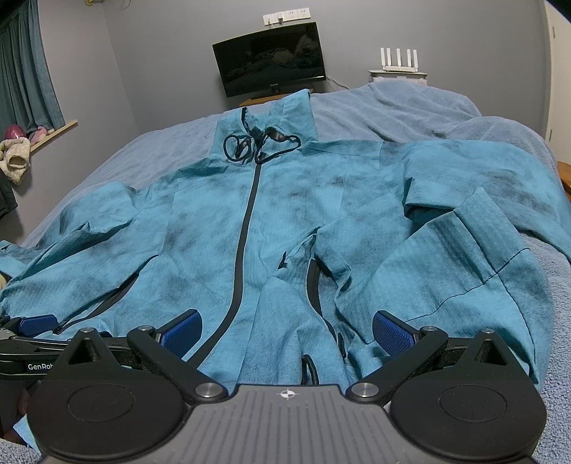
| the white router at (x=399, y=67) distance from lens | 1.58 m |
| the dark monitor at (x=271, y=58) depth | 1.68 m |
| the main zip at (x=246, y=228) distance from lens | 0.44 m |
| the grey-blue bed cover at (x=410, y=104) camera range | 0.77 m |
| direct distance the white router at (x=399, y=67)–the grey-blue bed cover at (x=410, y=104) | 1.28 m |
